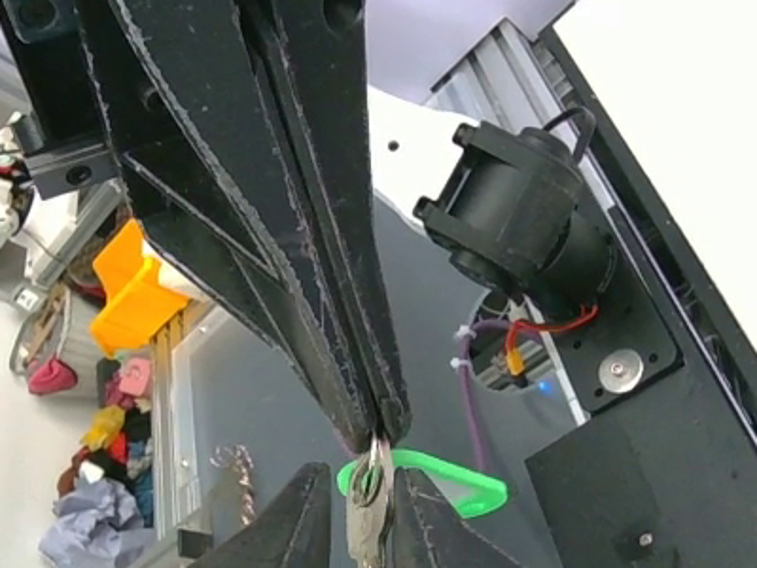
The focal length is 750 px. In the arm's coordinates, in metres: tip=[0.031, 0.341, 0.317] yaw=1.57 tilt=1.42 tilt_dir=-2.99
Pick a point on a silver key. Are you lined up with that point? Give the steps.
Silver key: at (368, 512)
Where the gripper would land if it went straight down: (370, 485)
Offset right in the image ≈ -0.001 m
Offset up in the image ≈ -0.006 m
Image right, in the arm's axes = (cos(yaw), sin(yaw)) = (cos(1.57), sin(1.57)) = (0.001, 1.000)
Image up, in the arm's axes = (-sin(yaw), cos(yaw)) = (-1.000, 0.001)
Move = offset right · image right + offset up · image up = -0.001 · (0.001, 1.000) + (-0.006) · (-1.000, 0.001) = (0.006, -0.001) m
Goal = tip + move = (0.031, 0.341) + (0.006, -0.001) = (0.037, 0.340) m
Length of the move = √(0.006² + (-0.001)²) = 0.006 m
Lined up (within 0.02 m)? 0.006 < 0.02, so yes
